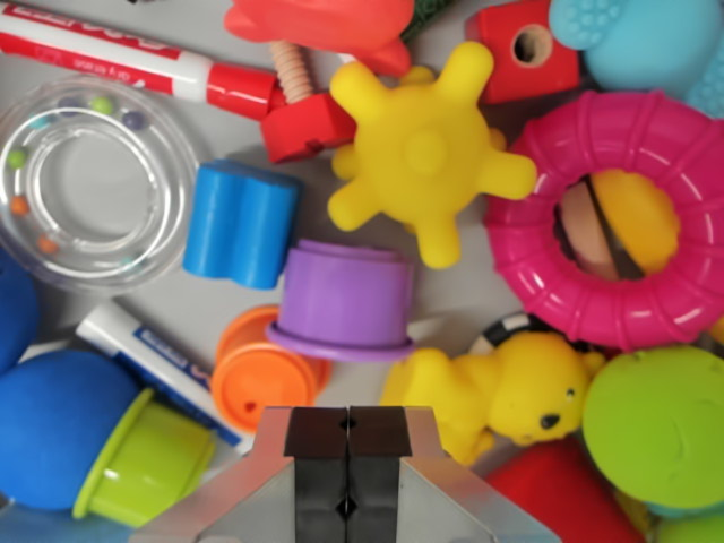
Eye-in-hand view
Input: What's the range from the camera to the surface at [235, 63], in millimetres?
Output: Close to 221 millimetres.
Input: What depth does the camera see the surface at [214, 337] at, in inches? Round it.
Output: It's roughly 10 inches from the lens.
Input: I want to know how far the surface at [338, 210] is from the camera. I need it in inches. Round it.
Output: 8 inches or so.
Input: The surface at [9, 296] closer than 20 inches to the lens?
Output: Yes.
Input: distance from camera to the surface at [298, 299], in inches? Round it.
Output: It's 8 inches away.
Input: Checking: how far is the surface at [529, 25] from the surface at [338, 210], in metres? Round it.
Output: Best guess: 0.09 metres.
